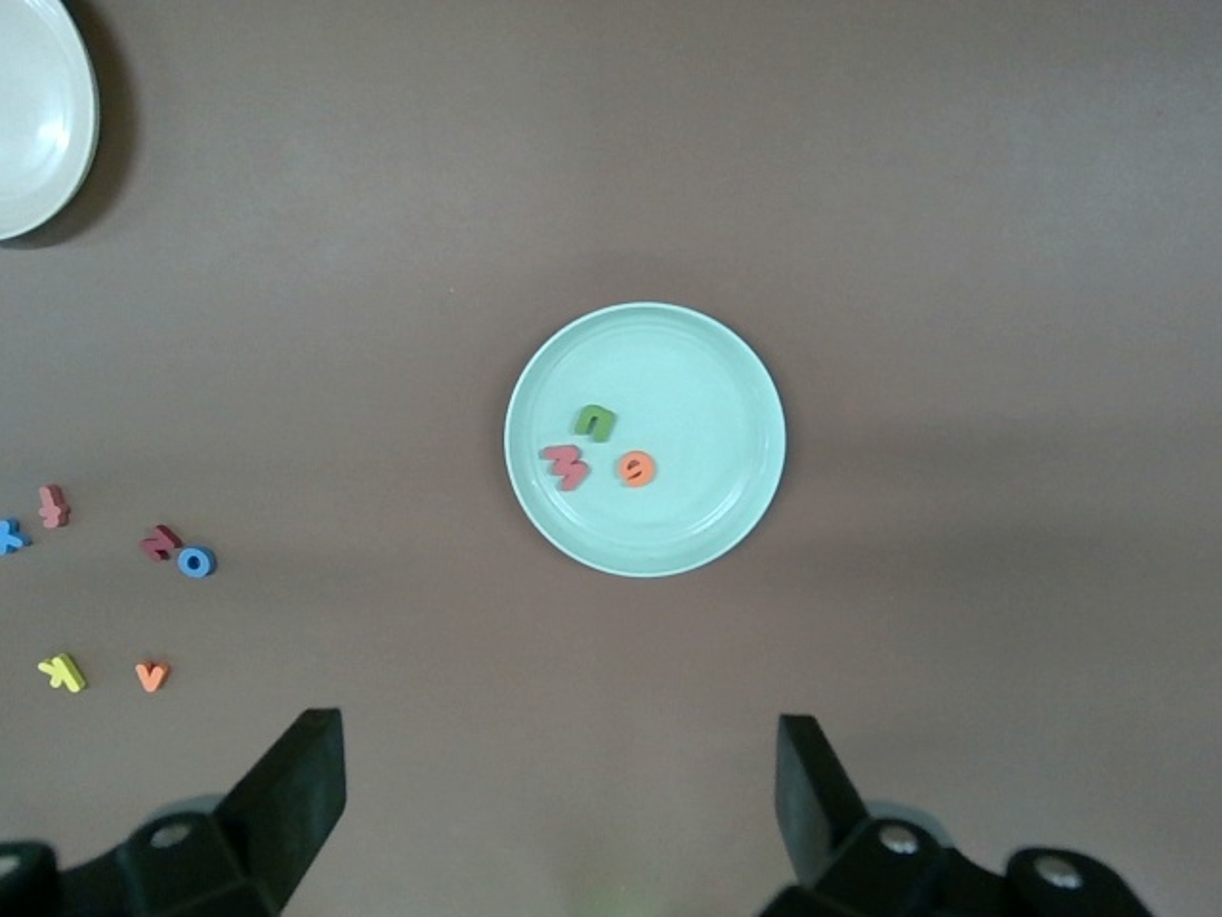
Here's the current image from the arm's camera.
In this image, is the blue plate narrower than 300 millimeters?
1) Yes 2) No
Answer:
1)
Estimate how far from the lens the blue plate is.
1) 5564 millimeters 2) 533 millimeters 3) 2547 millimeters 4) 1166 millimeters
Answer:
2)
